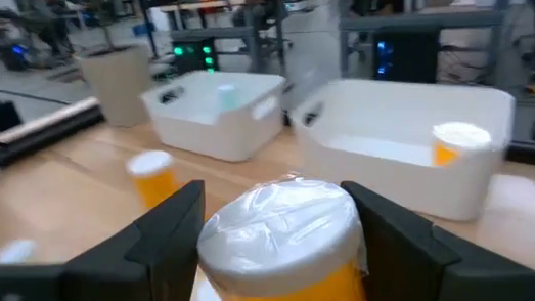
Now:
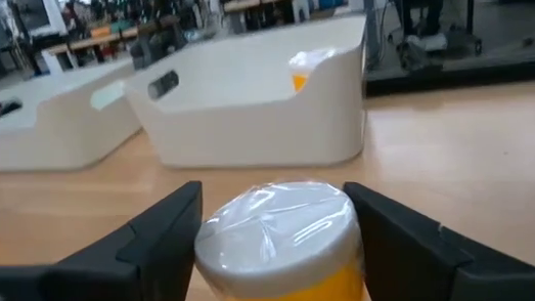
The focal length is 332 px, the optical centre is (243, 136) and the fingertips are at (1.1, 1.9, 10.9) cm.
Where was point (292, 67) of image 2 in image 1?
[438, 136]
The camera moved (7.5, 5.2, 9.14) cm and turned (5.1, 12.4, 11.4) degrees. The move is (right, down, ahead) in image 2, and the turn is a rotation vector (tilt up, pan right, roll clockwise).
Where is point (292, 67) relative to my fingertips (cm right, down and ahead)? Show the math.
In image 1: (438, 136)
Lens distortion: small
With the camera's turn undone = (438, 136) rotated by (-5.1, -12.4, -11.4) degrees = (351, 136)
Shift in y = 136 - 67 = 69 px
Pixels from centre = 136 - 136 = 0 px
Depth = (focal length * move down - pixels from centre * move ahead) / shift = (332 * 5.2 - 0 * 9.14) / 69 = (1726.4 - 0) / 69 = 1726.4 / 69 = 25.0 cm
Right of the camera = (x - centre x) * depth / focal length = (292 - 243) * 25.0 / 332 = 3.7 cm
Down from the camera = (y - centre y) * depth / focal length = (67 - 136) * 25.0 / 332 = -5.2 cm
Offset = (right, down, depth) - fingertips = (3.7, -5.2, 25.0) - (1.1, 1.9, 10.9) = (2.6, -7.1, 14.1) cm
Between the fingers? no
